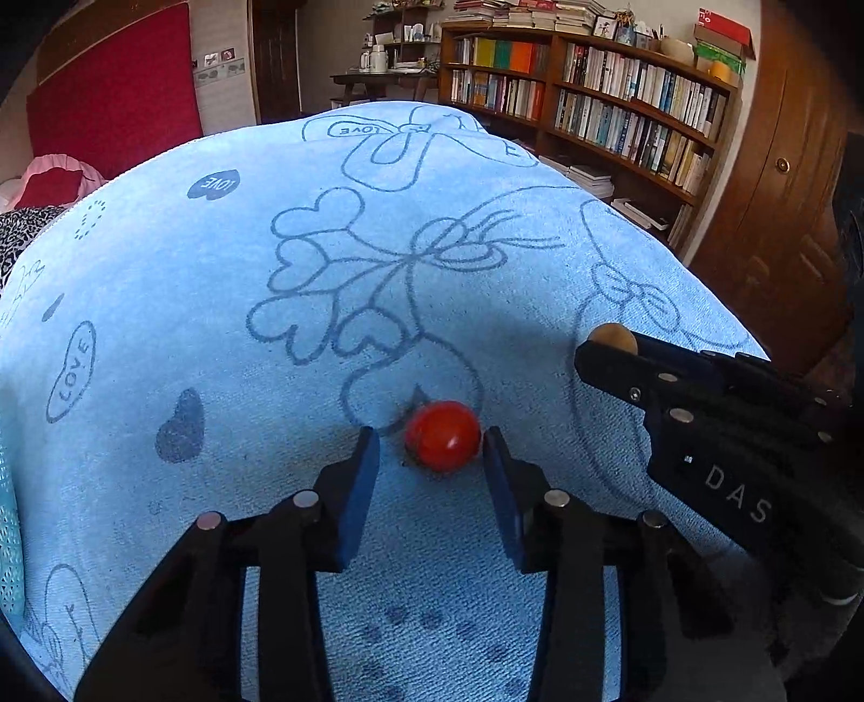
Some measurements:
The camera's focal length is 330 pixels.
I'm about to grab the red tomato seen at (x=442, y=434). How wide is it? In centimetres, please. Just the number.
Answer: 2.6
